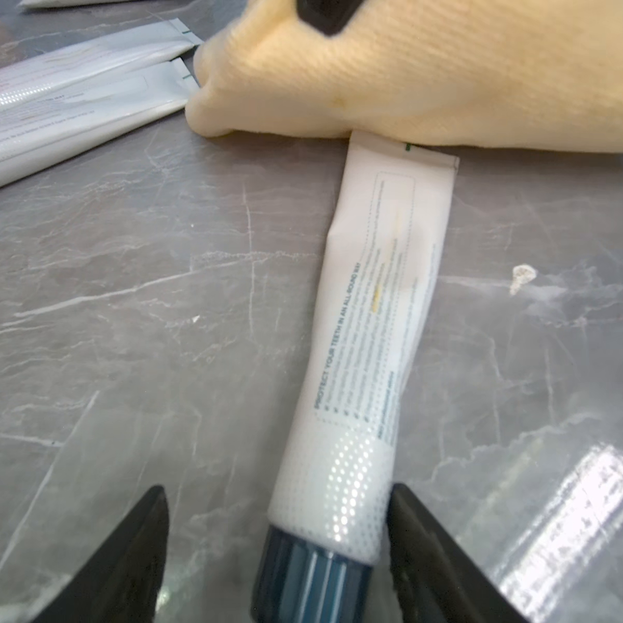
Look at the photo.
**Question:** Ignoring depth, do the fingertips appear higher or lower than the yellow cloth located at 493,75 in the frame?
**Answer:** Lower.

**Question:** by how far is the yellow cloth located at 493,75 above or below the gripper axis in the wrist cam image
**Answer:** Up by 99 mm.

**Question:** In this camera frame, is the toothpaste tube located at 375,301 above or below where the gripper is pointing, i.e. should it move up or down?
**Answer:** Up.

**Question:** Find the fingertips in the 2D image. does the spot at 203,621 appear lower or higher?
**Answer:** Lower.

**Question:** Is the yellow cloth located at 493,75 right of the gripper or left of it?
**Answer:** Right.

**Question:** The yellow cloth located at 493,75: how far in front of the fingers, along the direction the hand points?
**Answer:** Approx. 68 mm.

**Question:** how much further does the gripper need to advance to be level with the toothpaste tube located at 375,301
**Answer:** Approx. 47 mm.

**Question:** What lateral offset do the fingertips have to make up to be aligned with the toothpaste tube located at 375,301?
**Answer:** Right by 33 mm.

